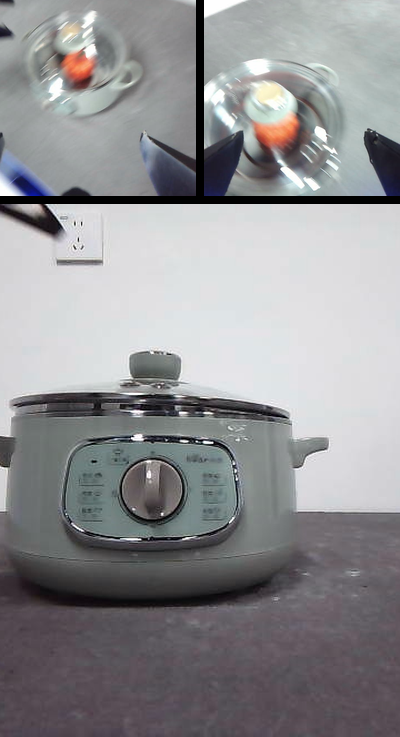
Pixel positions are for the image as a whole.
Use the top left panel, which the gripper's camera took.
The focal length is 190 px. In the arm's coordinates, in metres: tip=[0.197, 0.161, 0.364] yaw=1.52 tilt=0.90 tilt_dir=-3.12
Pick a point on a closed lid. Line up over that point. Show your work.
Closed lid: at (44, 54)
Where the gripper would land: (84, 190)
Error right in the picture: about -0.103 m
Error up in the picture: about 0.332 m
Picture right, in the arm's axes = (cos(yaw), sin(yaw)) = (cos(1.52), sin(1.52)) = (0.051, 0.999)
Picture up, in the arm's axes = (-sin(yaw), cos(yaw)) = (-0.999, 0.051)
Move = error right * picture right + error up * picture up = -0.103 * (0.051, 0.999) + 0.332 * (-0.999, 0.051) = (-0.337, -0.086) m
Goal = tip + move = (0.197, 0.161) + (-0.337, -0.086) = (-0.140, 0.075) m
Length of the move = sqrt((-0.337)^2 + (-0.086)^2) = 0.348 m
Lined up already (within 0.02 m)? 0.348 >= 0.02, so no
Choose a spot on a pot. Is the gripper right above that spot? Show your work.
Pot: at (97, 103)
Where the gripper would land: (84, 190)
Error right in the picture: about 0.035 m
Error up in the picture: about 0.175 m
Picture right, in the arm's axes = (cos(yaw), sin(yaw)) = (cos(1.52), sin(1.52)) = (0.051, 0.999)
Picture up, in the arm's axes = (-sin(yaw), cos(yaw)) = (-0.999, 0.051)
Move = error right * picture right + error up * picture up = 0.035 * (0.051, 0.999) + 0.175 * (-0.999, 0.051) = (-0.173, 0.044) m
Goal = tip + move = (0.197, 0.161) + (-0.173, 0.044) = (0.024, 0.205) m
Length of the move = sqrt((-0.173)^2 + 0.044^2) = 0.179 m
Lined up (within 0.02 m)? 0.179 >= 0.02, so no
